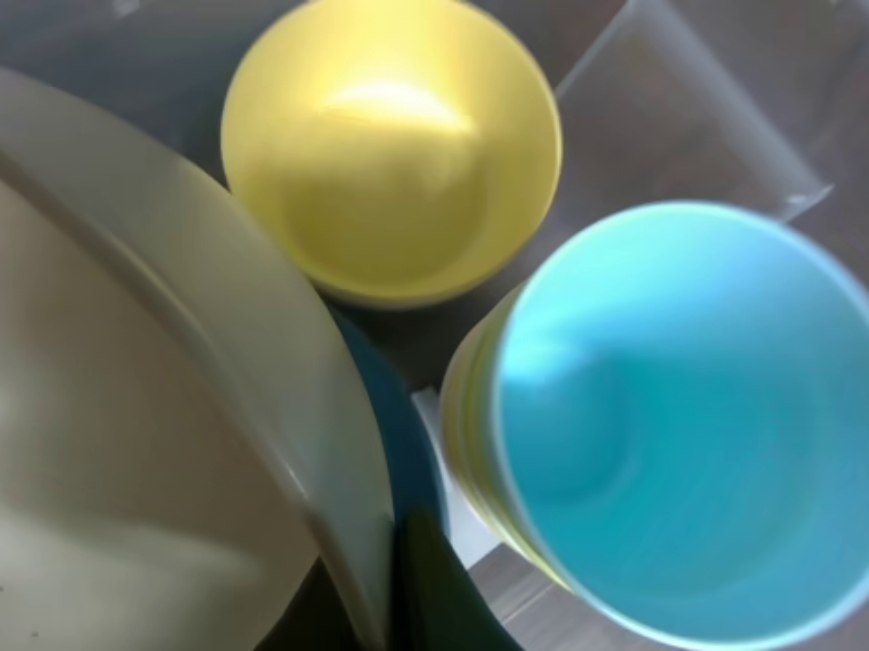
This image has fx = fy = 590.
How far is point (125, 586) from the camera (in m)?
0.139
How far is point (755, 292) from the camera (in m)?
0.120
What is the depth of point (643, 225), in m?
0.112
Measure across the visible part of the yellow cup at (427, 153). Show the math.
True span ≈ 11.6 cm
Endpoints: (223, 153), (560, 153)
Span in the image = 560 - 223 = 337 px
